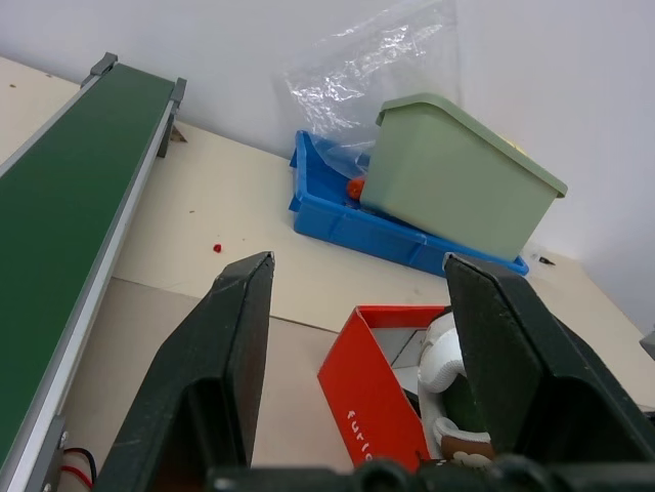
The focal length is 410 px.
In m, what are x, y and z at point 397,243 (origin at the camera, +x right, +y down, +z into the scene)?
(0.091, -0.007, 0.521)

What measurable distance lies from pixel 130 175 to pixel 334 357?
0.237 metres

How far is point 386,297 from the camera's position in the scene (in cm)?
48.1

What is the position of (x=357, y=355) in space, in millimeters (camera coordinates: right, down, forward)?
(24, 81, 307)

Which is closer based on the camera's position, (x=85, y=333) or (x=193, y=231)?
(x=85, y=333)

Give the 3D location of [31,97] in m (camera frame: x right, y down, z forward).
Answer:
(-0.378, -0.193, 0.507)

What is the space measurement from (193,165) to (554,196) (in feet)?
1.655

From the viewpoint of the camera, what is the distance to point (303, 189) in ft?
1.619

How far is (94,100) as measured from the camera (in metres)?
0.437

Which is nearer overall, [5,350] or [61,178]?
[5,350]

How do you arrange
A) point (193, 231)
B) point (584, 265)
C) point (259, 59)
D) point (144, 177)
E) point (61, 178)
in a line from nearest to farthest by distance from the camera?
point (61, 178) < point (144, 177) < point (193, 231) < point (259, 59) < point (584, 265)

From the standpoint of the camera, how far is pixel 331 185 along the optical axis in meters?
0.632

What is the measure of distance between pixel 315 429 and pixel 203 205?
0.299 meters

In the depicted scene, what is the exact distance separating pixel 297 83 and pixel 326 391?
458 mm

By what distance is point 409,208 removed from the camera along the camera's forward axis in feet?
1.653

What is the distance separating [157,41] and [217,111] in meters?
0.124

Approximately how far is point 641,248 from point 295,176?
2.513ft

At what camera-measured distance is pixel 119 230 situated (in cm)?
29.4

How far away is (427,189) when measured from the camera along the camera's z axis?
503 millimetres

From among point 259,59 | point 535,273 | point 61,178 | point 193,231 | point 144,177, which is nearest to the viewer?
point 61,178

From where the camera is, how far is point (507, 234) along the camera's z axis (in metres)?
0.558

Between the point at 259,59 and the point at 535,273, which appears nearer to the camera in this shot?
the point at 259,59

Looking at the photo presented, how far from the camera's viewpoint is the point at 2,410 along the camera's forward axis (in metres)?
0.170
